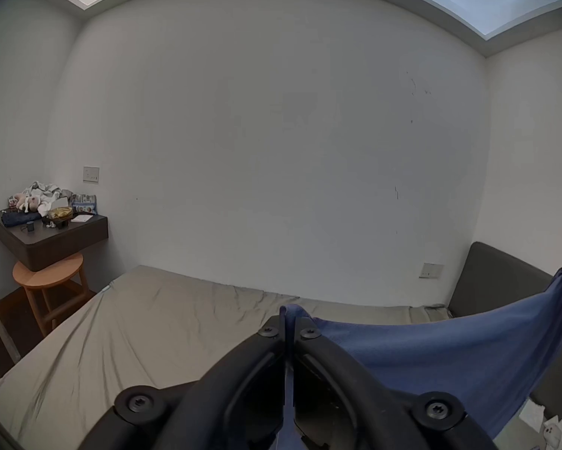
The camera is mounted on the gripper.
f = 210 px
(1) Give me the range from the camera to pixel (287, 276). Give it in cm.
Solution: 107.4 centimeters
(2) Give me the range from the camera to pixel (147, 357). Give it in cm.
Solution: 53.3 centimeters
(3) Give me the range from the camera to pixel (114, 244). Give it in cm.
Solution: 107.7 centimeters
